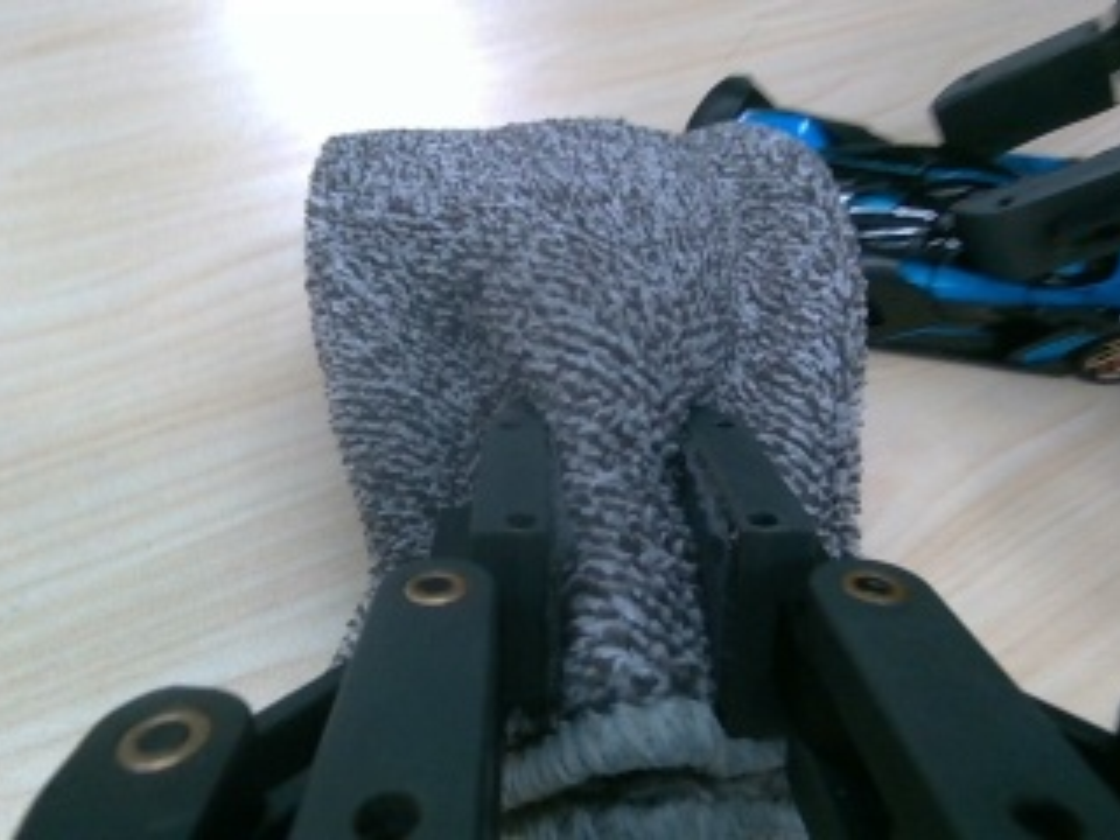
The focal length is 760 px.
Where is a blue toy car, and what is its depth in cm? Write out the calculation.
Position in the image: (1100, 323)
Endpoints: (915, 349), (965, 156)
Apparent size = √((965 - 915)² + (349 - 156)²) = 199 px
Actual size ≈ 5.4 cm
Distance = focal length · actual size / apparent size = 760 · 5.4 / 199 = 20.6 cm
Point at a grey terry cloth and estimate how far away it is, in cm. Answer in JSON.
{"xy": [589, 267], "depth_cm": 9.2}
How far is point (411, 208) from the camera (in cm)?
10.1
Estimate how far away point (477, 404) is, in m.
0.10
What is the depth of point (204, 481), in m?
0.16
